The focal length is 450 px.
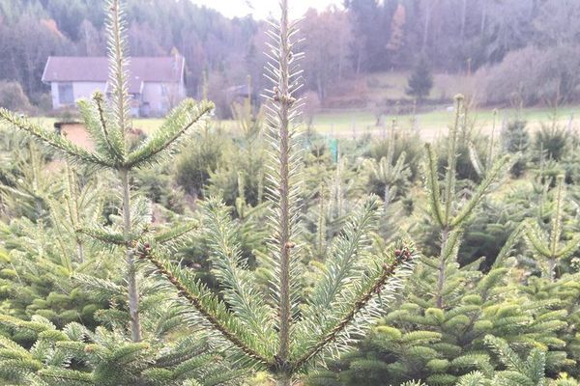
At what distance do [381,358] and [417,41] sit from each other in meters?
55.5

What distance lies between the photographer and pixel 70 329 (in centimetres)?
251

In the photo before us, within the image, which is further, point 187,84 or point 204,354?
point 187,84

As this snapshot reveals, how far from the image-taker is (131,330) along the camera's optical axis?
274 centimetres

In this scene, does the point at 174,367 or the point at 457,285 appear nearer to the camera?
the point at 174,367

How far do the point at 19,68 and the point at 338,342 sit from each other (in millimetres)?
49778

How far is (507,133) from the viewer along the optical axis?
48.0 feet

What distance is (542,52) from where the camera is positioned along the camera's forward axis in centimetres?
3394

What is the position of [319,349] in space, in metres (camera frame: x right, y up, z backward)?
(0.09, -0.50, -1.45)

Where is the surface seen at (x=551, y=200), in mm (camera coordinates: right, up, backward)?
(3841, -107, -6633)

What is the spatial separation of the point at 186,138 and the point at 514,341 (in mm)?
2567

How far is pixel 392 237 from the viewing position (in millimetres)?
5461

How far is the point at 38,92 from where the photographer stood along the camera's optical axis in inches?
1758

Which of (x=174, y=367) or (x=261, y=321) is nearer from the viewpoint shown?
(x=261, y=321)

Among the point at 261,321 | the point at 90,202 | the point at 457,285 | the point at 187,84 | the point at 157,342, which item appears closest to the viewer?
the point at 261,321

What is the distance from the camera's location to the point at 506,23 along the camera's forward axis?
148 ft

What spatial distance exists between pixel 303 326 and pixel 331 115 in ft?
130

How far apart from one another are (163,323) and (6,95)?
2762cm

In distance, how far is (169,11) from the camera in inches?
2594

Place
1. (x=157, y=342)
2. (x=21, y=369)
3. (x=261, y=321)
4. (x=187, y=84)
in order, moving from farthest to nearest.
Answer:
(x=187, y=84) > (x=157, y=342) > (x=21, y=369) > (x=261, y=321)

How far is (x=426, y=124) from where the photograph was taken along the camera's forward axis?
30719 millimetres

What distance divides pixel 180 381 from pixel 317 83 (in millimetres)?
43653

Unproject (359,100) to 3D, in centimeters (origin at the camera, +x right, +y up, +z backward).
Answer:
(684, 914, -4469)
